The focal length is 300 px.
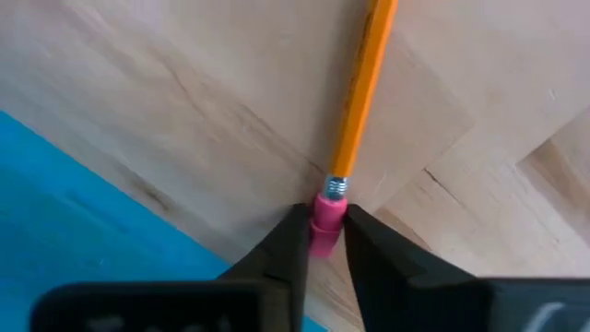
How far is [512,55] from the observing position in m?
0.085

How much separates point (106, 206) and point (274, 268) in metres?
0.074

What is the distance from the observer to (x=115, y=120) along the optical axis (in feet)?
0.301

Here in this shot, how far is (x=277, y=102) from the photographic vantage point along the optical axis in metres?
0.090

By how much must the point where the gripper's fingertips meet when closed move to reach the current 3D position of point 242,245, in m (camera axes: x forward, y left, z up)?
(0.001, 0.031, -0.010)

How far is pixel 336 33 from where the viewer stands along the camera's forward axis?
8.3cm

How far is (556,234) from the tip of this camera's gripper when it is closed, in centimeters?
8.6

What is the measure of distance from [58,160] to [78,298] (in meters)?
0.082

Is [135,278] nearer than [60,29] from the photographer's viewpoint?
No

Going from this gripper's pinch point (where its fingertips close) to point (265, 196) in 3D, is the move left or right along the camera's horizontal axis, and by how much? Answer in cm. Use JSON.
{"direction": "left", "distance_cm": 2.2}

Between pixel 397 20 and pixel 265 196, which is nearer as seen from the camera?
pixel 397 20

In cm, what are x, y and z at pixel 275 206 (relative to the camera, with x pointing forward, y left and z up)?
(10.4, 0.8, -1.3)

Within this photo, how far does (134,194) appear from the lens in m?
0.101

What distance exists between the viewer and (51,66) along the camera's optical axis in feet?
0.280

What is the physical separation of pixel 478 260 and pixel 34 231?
6.51 inches

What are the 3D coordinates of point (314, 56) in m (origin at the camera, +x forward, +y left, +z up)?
(0.085, -0.004, 0.032)

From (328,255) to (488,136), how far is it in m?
0.067

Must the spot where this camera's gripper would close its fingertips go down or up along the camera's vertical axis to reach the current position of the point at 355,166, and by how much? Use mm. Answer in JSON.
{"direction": "up", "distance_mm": 19}

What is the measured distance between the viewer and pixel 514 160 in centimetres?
9.8

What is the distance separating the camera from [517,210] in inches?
4.19

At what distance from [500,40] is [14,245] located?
175mm

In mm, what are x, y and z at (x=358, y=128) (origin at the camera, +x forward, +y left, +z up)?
(86, -17, 11)

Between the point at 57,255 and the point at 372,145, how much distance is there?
0.121 meters

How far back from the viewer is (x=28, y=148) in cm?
9.3
